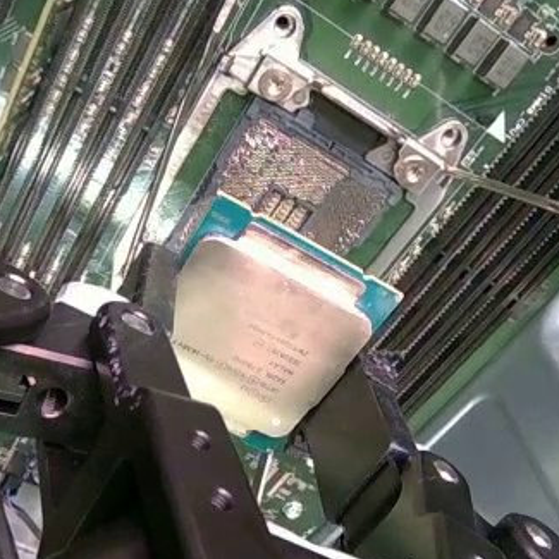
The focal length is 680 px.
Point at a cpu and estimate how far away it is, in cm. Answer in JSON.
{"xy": [264, 331], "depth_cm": 14.4}
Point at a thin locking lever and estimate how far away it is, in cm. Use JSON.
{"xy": [539, 203], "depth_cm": 15.3}
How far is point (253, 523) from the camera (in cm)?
7.6
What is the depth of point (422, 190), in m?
0.194
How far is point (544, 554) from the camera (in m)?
0.108
